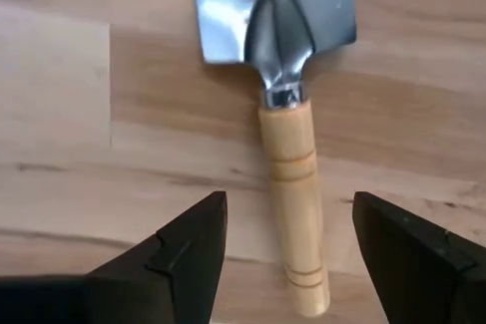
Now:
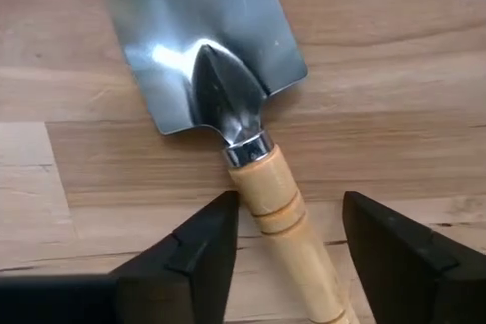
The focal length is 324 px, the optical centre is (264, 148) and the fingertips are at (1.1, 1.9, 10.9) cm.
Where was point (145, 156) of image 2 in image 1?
[187, 79]
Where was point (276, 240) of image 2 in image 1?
[282, 187]
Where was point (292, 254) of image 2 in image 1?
[293, 204]
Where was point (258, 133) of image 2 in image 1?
[297, 82]
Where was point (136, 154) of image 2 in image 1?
[179, 75]
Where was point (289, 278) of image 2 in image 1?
[283, 226]
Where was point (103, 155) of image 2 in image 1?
[150, 70]
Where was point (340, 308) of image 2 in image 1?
[319, 263]
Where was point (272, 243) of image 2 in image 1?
[278, 189]
